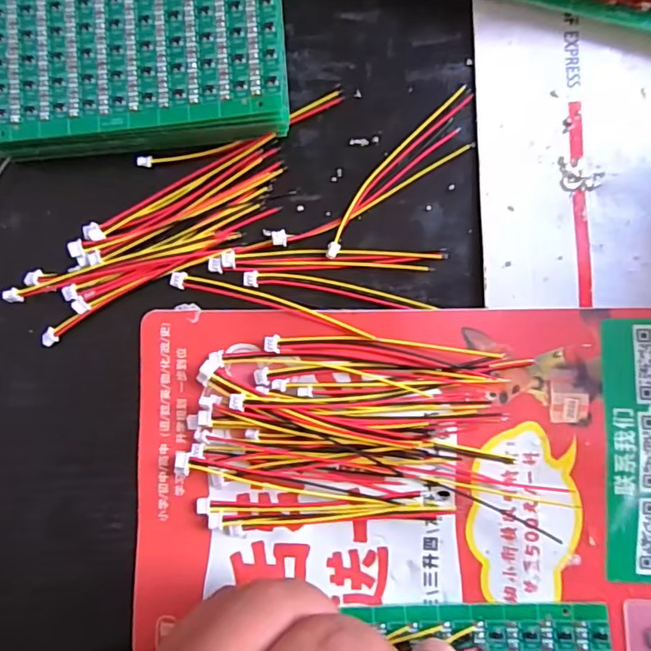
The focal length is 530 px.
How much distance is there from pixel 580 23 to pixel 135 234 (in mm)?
165

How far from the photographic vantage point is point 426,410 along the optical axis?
0.168m

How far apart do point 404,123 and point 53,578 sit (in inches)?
7.81

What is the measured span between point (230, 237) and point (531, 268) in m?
0.099

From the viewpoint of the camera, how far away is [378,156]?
0.577ft

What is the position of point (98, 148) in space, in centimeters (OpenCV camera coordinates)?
(-7.7, -6.1, 17.3)

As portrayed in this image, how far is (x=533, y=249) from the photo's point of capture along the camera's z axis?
171 mm

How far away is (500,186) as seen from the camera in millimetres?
172

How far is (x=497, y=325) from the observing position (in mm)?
170

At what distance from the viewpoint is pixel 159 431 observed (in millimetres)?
180

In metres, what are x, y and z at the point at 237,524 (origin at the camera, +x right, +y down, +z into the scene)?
(-0.029, 0.065, 0.177)

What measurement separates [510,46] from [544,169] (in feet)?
0.141

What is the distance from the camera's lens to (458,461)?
0.557ft

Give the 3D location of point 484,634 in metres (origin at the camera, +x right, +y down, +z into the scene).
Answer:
(0.049, 0.094, 0.171)

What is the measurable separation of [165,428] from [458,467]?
9.7 cm

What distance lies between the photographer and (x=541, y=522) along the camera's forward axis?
0.561ft

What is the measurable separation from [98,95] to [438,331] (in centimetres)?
13.2

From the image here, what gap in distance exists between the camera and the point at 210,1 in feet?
0.520
